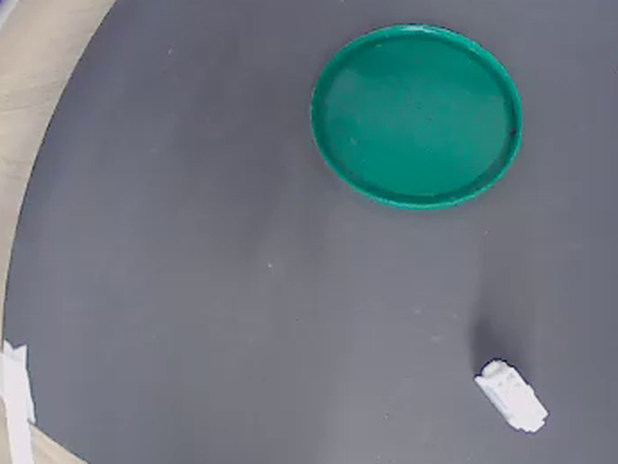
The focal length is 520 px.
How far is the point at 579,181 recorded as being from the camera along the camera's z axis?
18.8 cm

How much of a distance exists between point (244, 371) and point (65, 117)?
7.12 inches

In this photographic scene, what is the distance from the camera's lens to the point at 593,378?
17.1cm

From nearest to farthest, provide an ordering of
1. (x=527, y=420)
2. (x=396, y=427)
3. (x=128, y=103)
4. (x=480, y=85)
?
(x=527, y=420)
(x=396, y=427)
(x=480, y=85)
(x=128, y=103)

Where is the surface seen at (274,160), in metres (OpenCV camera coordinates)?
(-0.015, -0.029, 0.204)

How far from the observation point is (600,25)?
0.665 feet

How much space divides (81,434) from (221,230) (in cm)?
12.7

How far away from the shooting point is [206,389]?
0.189 meters

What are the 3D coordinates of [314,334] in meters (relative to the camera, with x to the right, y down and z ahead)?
(0.002, 0.038, 0.189)

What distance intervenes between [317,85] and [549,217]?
0.109m

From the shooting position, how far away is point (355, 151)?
0.650 ft

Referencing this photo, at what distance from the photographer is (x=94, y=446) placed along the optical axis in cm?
19.1

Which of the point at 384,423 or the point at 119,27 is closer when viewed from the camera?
the point at 384,423

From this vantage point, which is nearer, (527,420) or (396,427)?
(527,420)

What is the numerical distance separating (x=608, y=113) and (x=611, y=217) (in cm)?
5.2

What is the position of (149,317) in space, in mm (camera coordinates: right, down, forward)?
(-70, 34, 198)

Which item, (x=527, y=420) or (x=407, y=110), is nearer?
(x=527, y=420)

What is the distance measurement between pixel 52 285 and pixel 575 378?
0.246m

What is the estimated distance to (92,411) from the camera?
0.194 metres

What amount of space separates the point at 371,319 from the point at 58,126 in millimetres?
210

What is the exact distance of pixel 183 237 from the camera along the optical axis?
20.3 cm

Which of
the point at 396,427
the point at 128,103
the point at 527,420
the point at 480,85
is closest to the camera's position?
the point at 527,420

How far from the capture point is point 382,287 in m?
0.189
